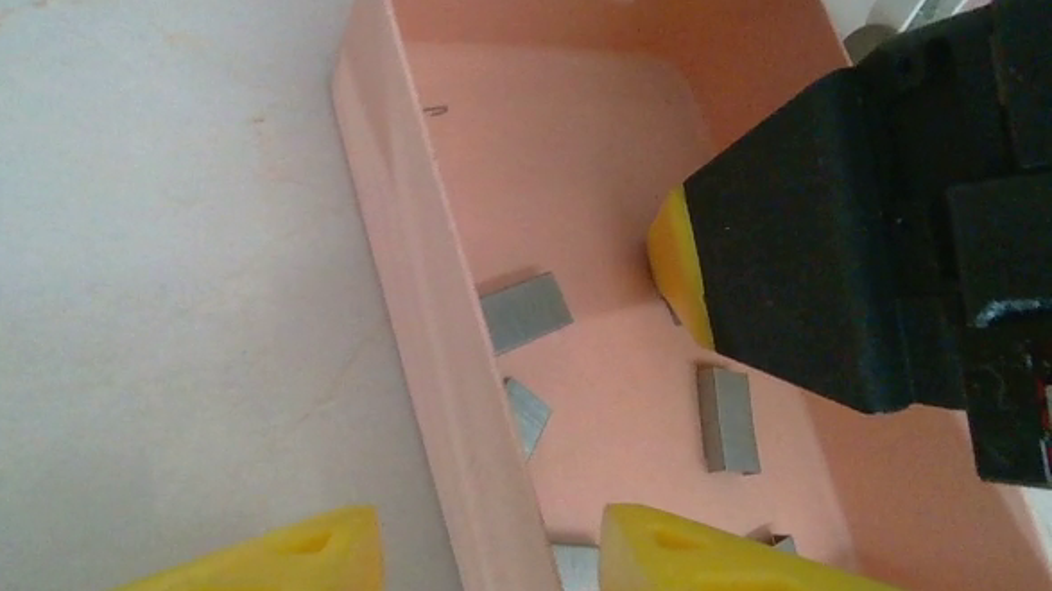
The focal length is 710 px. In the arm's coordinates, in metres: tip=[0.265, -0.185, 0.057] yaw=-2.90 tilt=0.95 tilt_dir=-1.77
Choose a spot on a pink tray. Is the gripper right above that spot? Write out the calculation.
Pink tray: pixel (556, 54)
Going straight down, the gripper lands at: (371, 545)
Offset right in the picture ≈ 0.043 m
Offset up in the picture ≈ 0.122 m
Picture right, in the arm's axes = (cos(yaw), sin(yaw)) = (cos(-2.90), sin(-2.90)) = (-0.971, -0.239)
Picture up, in the arm's axes = (-sin(yaw), cos(yaw)) = (0.239, -0.971)
Move = offset right × picture right + offset up × picture up = 0.043 × (-0.971, -0.239) + 0.122 × (0.239, -0.971) = (-0.013, -0.129) m
Goal = tip + move = (0.265, -0.185) + (-0.013, -0.129) = (0.252, -0.314) m
Distance to move = √((-0.013)² + (-0.129)²) = 0.130 m
Lined up (within 0.02 m)? 0.130 ≥ 0.02, so no
